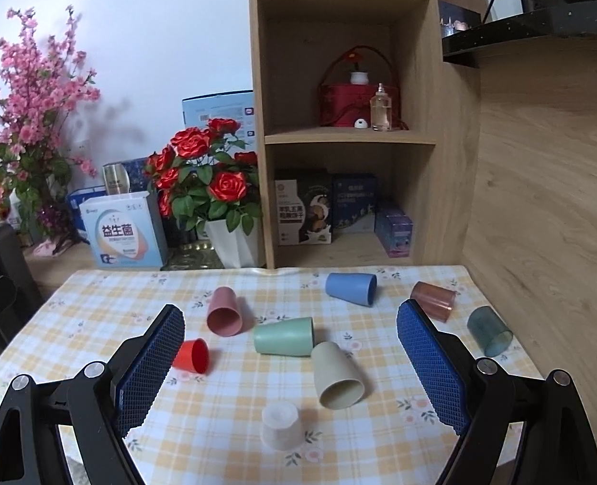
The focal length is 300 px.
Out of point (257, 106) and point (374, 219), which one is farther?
point (374, 219)

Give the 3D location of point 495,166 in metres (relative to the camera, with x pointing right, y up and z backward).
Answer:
(0.469, 0.175, -0.572)

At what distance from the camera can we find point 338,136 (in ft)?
2.058

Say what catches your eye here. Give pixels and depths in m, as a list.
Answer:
- beige cup (337,375): 0.402 m
- white cup (281,426): 0.329 m

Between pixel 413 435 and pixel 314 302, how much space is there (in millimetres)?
382

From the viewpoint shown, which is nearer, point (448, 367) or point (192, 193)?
point (448, 367)

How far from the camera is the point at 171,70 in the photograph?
2.808 feet

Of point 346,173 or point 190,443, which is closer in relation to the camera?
point 190,443

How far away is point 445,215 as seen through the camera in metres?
0.717

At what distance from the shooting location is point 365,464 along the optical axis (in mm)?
321

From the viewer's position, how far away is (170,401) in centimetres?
41.7

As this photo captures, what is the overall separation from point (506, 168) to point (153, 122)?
112.6 cm

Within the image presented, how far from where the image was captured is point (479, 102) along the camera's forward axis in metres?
0.578

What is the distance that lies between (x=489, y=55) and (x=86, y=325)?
1.167 m

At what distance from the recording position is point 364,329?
1.910ft

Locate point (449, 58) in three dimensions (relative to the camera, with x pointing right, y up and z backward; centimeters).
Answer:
(36.6, 43.1, -53.4)

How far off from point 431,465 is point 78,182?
149.2cm

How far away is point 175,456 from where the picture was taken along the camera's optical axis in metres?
0.323
